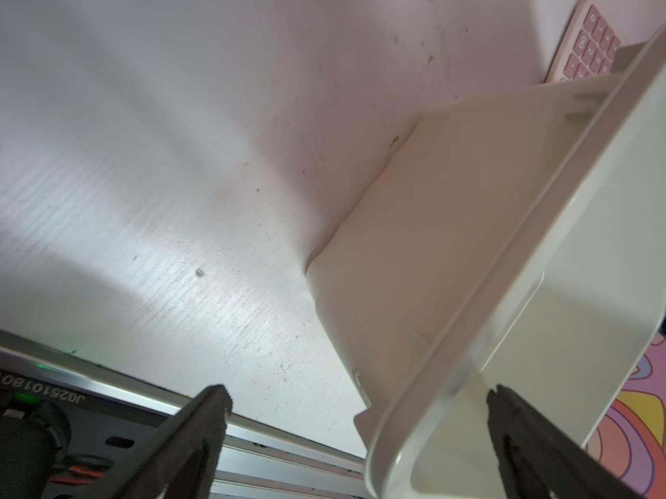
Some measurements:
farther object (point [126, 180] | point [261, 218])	point [261, 218]
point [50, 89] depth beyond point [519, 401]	50 millimetres
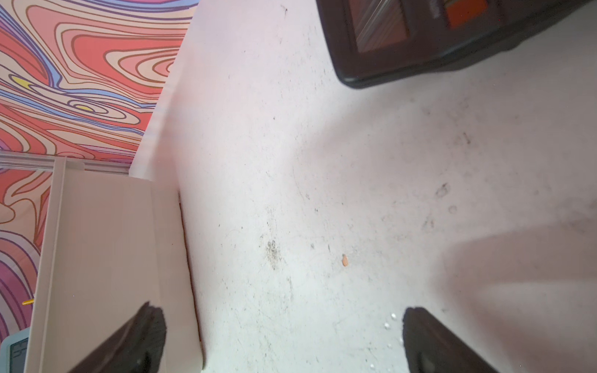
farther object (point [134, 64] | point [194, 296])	point [134, 64]
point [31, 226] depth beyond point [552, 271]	557 millimetres
